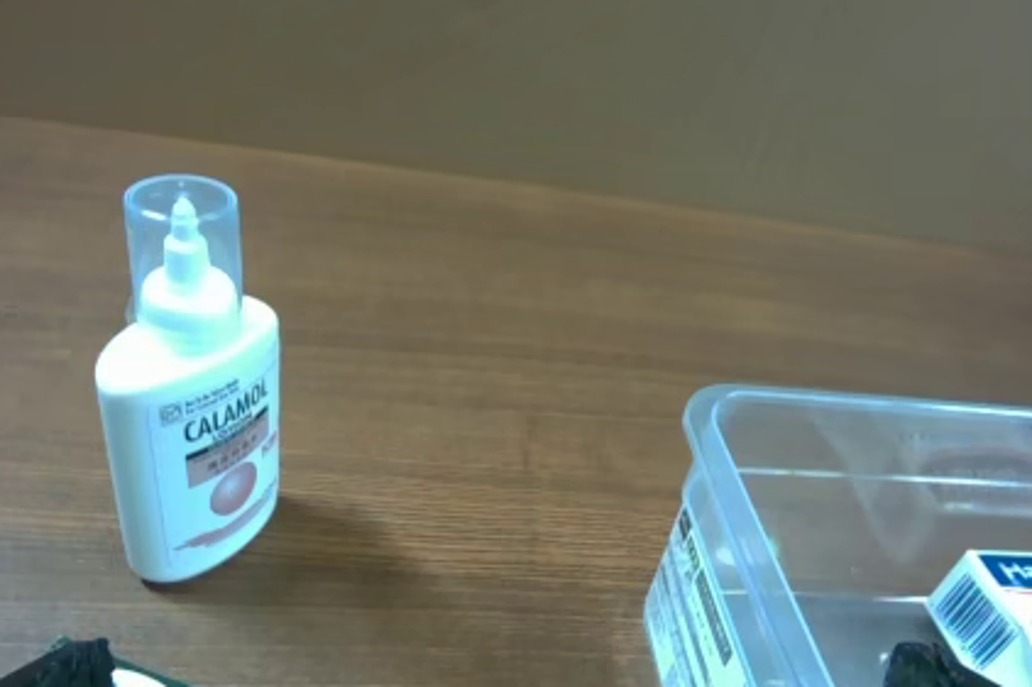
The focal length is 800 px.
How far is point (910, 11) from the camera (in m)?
0.533
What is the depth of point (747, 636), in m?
0.195
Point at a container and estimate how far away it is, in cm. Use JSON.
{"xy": [847, 490], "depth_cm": 28.9}
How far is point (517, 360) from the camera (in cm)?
42.0
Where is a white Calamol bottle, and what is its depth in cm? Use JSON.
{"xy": [189, 365], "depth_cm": 22.9}
